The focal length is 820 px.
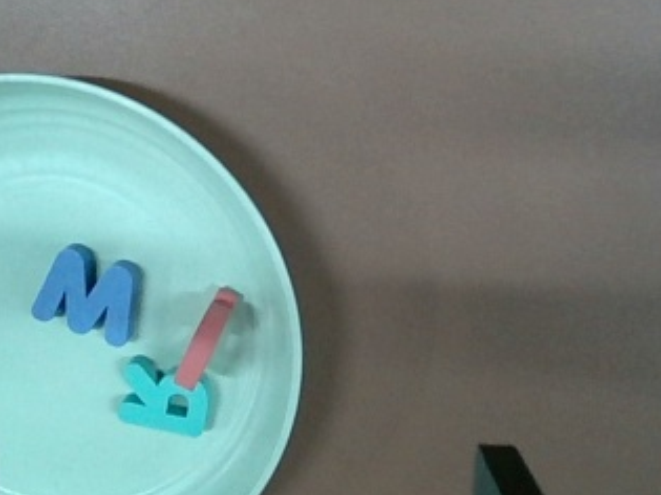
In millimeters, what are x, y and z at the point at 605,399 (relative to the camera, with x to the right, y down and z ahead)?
(103, 57, 318)

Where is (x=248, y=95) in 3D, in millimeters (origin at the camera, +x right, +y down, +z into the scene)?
(-30, -56, 296)

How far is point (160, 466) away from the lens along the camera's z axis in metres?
0.33

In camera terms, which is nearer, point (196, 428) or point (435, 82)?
point (435, 82)

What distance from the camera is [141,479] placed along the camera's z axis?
1.084 ft

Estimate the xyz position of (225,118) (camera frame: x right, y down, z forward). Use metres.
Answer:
(-0.039, -0.048, 0.299)

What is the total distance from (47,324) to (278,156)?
114 millimetres

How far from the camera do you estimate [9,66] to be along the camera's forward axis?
11.75 inches

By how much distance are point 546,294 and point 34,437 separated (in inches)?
8.28

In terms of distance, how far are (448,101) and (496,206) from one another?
0.04 m

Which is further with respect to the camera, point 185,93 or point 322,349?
point 322,349

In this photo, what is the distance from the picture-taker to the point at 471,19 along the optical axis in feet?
0.94

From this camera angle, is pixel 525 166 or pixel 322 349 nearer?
pixel 525 166

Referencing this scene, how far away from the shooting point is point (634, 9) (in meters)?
0.28

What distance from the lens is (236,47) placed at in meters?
0.29

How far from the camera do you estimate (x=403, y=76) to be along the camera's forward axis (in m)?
0.29

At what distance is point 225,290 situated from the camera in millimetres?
308

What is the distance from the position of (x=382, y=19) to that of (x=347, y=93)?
0.096 ft

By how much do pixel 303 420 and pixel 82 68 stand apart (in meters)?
0.16

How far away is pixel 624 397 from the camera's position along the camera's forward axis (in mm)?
318

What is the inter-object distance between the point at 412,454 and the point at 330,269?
0.08 m
